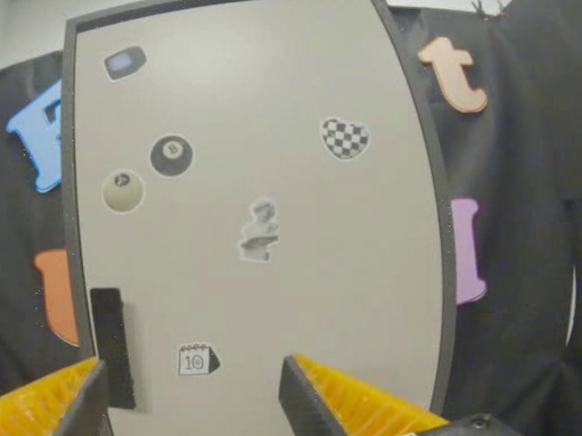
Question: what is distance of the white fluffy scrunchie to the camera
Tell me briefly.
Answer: I don't see any white fluffy scrunchie in this image.

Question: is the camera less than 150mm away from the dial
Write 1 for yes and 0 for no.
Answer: I can't find the dial in this picture.

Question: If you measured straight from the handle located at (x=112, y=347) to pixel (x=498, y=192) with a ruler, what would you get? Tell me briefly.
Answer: Measured point to point, the handle located at (x=112, y=347) and pixel (x=498, y=192) are 978mm apart.

